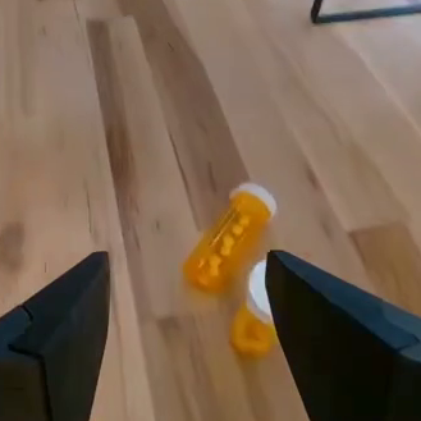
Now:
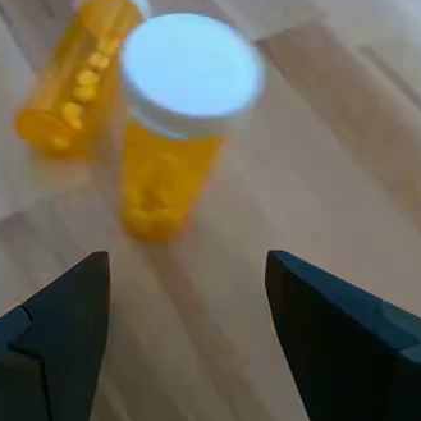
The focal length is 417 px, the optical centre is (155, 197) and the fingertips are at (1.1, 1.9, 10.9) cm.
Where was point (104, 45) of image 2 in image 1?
[242, 220]
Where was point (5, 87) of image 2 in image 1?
[179, 235]
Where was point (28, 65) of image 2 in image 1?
[195, 224]
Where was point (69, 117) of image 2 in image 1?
[213, 265]
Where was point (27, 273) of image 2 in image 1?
[171, 352]
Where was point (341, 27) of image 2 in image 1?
[420, 230]
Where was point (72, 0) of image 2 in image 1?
[229, 193]
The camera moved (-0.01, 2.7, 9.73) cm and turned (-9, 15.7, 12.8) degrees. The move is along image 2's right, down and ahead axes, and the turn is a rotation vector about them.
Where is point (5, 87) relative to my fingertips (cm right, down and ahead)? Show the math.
Match in image 1: (179, 235)
Lens distortion: small
Without the rotation = (179, 235) rotated by (9, -15.7, -12.8) degrees = (65, 176)
Parallax in y = 176 - 87 = 89 px
Pixels from centre = 176 - 197 = -21 px
Depth = (focal length * move down - pixels from centre * move ahead) / parallax = (417 * 2.7 - (-21) * 9.73) / 89 = (1125.9 - (-204.33)) / 89 = 1330.23 / 89 = 14.9 cm
Right of the camera = (x - centre x) * depth / focal length = (5 - 155) * 14.9 / 417 = -5.4 cm
Down from the camera = (y - centre y) * depth / focal length = (87 - 197) * 14.9 / 417 = -3.9 cm
Offset = (right, down, depth) - fingertips = (-5.4, -3.9, 14.9) - (1.1, 1.9, 10.9) = (-6.5, -5.8, 4.0) cm
If I closed now, would that point be between the fingertips? no
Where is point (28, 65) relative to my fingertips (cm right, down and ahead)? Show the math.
Match in image 1: (195, 224)
Lens distortion: small
Without the rotation = (195, 224) rotated by (9, -15.7, -12.8) degrees = (78, 162)
Parallax in y = 162 - 65 = 97 px
Pixels from centre = 162 - 197 = -35 px
Depth = (focal length * move down - pixels from centre * move ahead) / parallax = (417 * 2.7 - (-35) * 9.73) / 97 = (1125.9 - (-340.55)) / 97 = 1466.45 / 97 = 15.1 cm
Right of the camera = (x - centre x) * depth / focal length = (28 - 155) * 15.1 / 417 = -4.6 cm
Down from the camera = (y - centre y) * depth / focal length = (65 - 197) * 15.1 / 417 = -4.8 cm
Offset = (right, down, depth) - fingertips = (-4.6, -4.8, 15.1) - (1.1, 1.9, 10.9) = (-5.7, -6.7, 4.2) cm
If I closed now, would that point be between the fingertips? no
